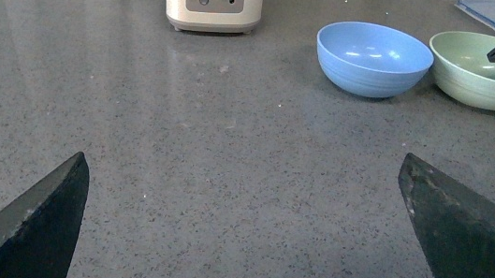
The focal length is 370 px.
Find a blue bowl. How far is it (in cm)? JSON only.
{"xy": [356, 50], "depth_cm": 50.6}
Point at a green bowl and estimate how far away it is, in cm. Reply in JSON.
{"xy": [454, 50], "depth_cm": 49.7}
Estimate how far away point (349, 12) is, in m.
0.69
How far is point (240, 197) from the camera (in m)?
0.32
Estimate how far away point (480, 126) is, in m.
0.41
